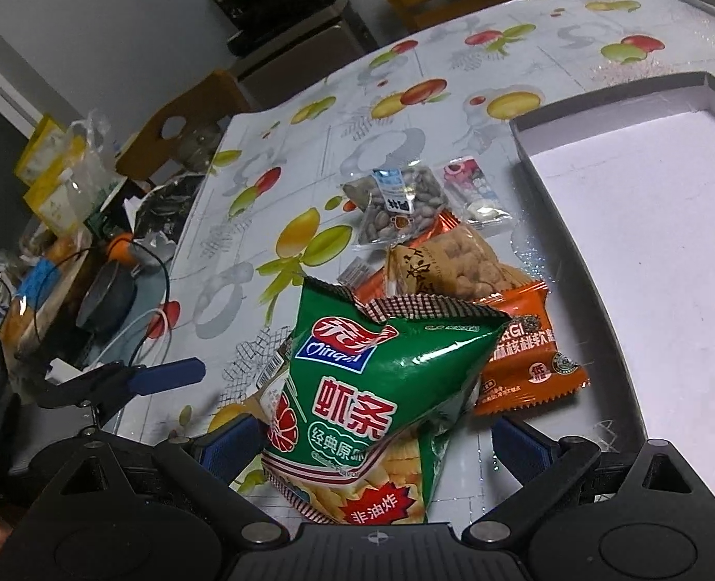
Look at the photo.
Prompt: What distance is the surface at (x=401, y=321) from the camera at in m? A rough figure will do.
Response: Approx. 0.16 m

Prompt: Give the 3D distance separating the surface at (x=401, y=321) and the surface at (x=301, y=278). Answer in m. A rough figure will do.
Response: Approx. 0.19 m

Prompt: How far does the camera sit from the surface at (x=301, y=278) in m? A rough figure will do.
Response: Approx. 0.34 m

Prompt: Give me the range from the camera to the surface at (x=697, y=327). Answer in m. A rough figure will do.
Response: Approx. 0.14 m

Prompt: how far away is the surface at (x=96, y=206) from the surface at (x=697, y=327)
Answer in m. A rough figure will do.
Response: Approx. 0.92 m

Prompt: Which of the surface at (x=613, y=371) and the surface at (x=340, y=98) is at the front, depth-wise?
Response: The surface at (x=613, y=371)

Prompt: Tell me the distance between the surface at (x=340, y=98) and the surface at (x=573, y=194). Answer in m. A rough figure will do.
Response: Approx. 0.43 m

